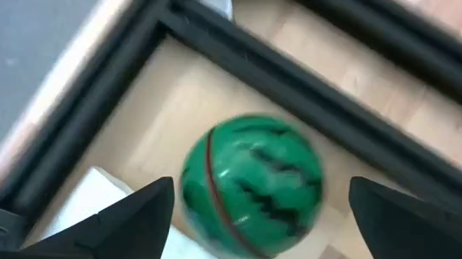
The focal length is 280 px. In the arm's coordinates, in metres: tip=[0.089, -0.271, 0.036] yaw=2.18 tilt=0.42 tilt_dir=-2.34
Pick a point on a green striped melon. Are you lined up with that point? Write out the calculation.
Green striped melon: pixel (252, 187)
Going straight down, the gripper lands at: (270, 189)
Gap right in the image ~ -0.007 m
Gap up in the image ~ 0.001 m
Image right, in the arm's axes = (cos(yaw), sin(yaw)) = (cos(2.18), sin(2.18)) = (-0.572, 0.820)
Image up, in the arm's axes = (-sin(yaw), cos(yaw)) = (-0.820, -0.572)
Move = gap right * image right + gap up * image up = -0.007 * (-0.572, 0.820) + 0.001 * (-0.820, -0.572) = (0.003, -0.006) m
New position = tip + move = (0.089, -0.271) + (0.003, -0.006) = (0.092, -0.277) m
Length of the move = sqrt(0.003**2 + (-0.006)**2) = 0.007 m
Lined up (within 0.02 m)? 0.007 < 0.02, so yes
